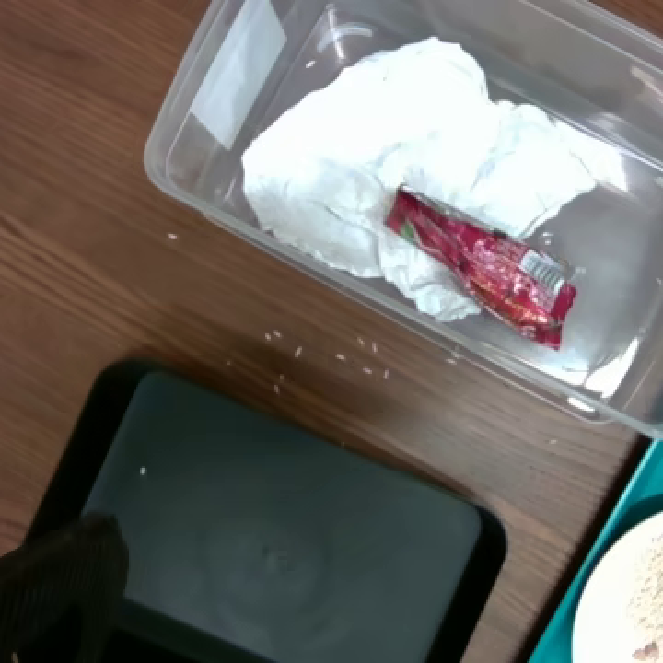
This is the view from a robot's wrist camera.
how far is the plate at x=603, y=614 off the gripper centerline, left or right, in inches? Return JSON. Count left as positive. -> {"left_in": -4.8}
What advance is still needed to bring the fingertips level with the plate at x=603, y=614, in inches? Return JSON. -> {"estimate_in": 7.9}
